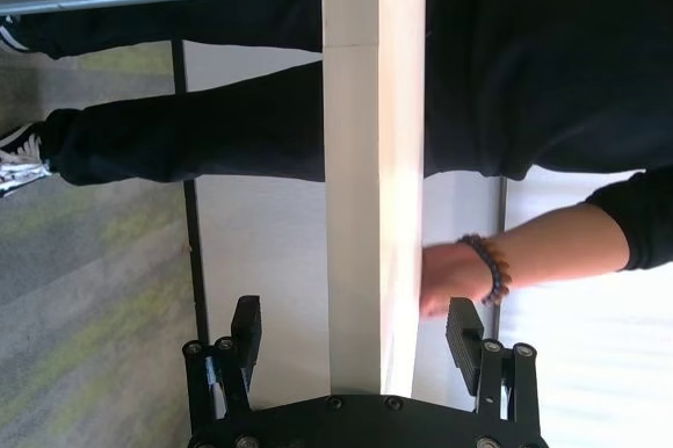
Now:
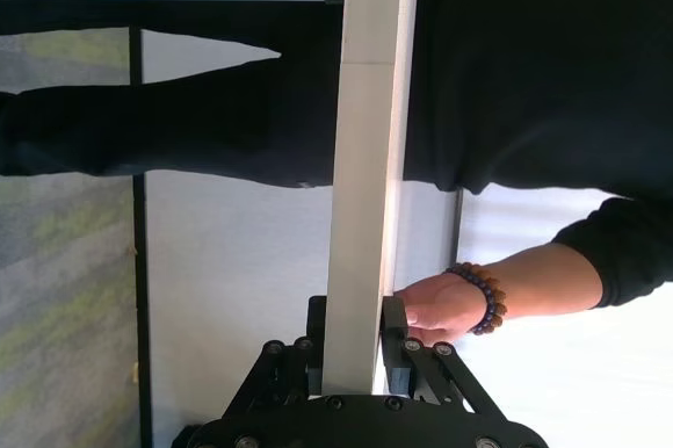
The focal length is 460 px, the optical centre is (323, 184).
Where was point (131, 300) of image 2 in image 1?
[189, 294]
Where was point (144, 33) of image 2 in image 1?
[184, 42]
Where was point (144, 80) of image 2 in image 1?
[189, 87]
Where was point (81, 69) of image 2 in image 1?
[131, 79]
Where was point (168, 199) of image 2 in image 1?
[218, 196]
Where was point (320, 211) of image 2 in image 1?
hidden
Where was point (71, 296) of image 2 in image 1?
[136, 293]
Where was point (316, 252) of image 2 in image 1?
hidden
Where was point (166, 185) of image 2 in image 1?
[215, 183]
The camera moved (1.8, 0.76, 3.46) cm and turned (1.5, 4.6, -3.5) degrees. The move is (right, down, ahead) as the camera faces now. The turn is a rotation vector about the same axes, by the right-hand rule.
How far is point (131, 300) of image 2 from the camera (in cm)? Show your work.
Match in image 1: (189, 294)
Lens distortion: small
Corrected for the turn = (189, 294) rotated by (-1.5, -4.6, 3.5) degrees = (140, 300)
Parallax in x = 140 - 131 = 9 px, too small to triangulate
Depth ≈ 146.5 cm
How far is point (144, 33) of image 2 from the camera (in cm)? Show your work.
Match in image 1: (184, 42)
Lens distortion: small
Corrected for the turn = (184, 42) rotated by (-1.5, -4.6, 3.5) degrees = (153, 42)
Parallax in x = 153 - 144 = 9 px, too small to triangulate
Depth ≈ 137.3 cm
